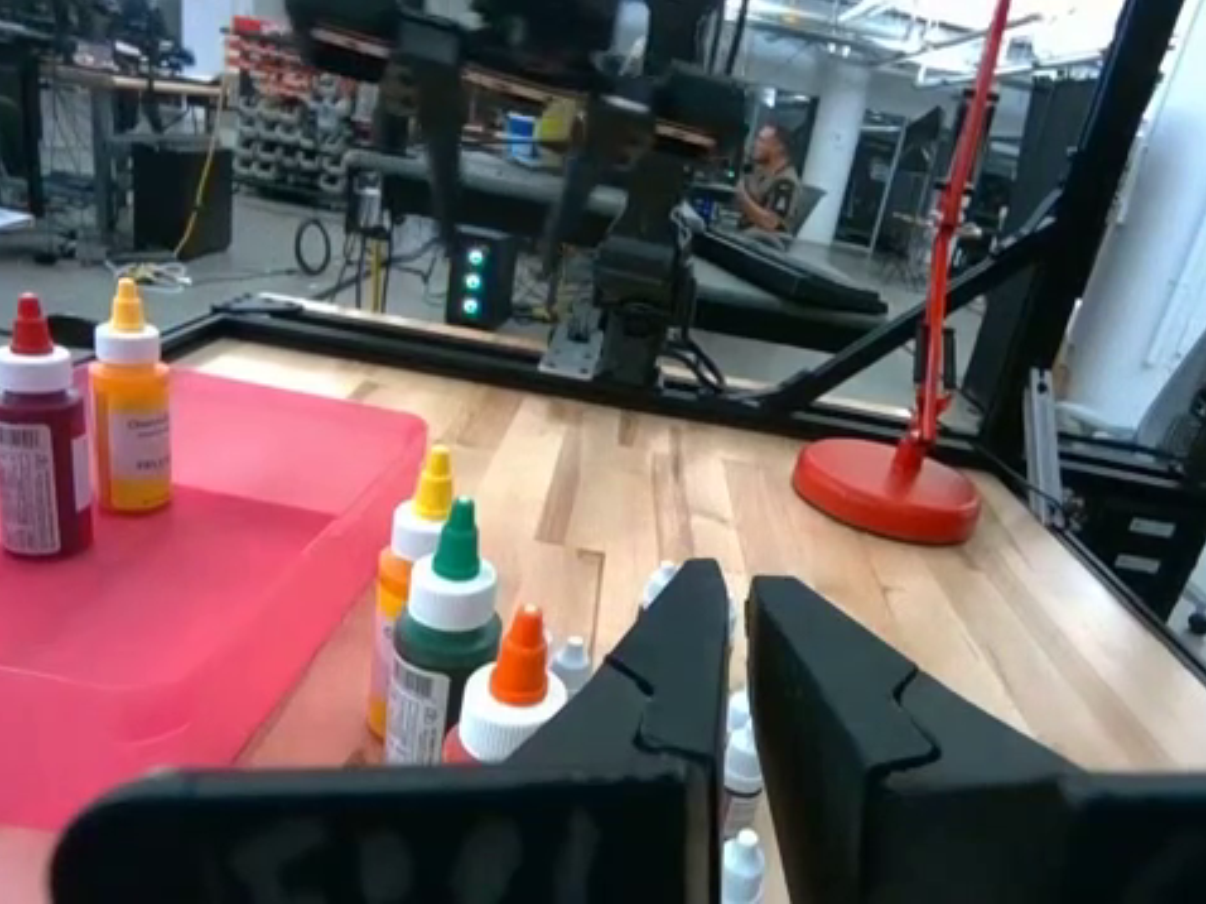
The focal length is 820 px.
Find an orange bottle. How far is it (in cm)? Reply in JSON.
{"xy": [129, 397], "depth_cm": 41.9}
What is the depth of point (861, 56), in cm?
406.9
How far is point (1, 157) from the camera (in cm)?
347.5
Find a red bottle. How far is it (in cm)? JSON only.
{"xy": [31, 428], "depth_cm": 36.9}
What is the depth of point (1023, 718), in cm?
41.9
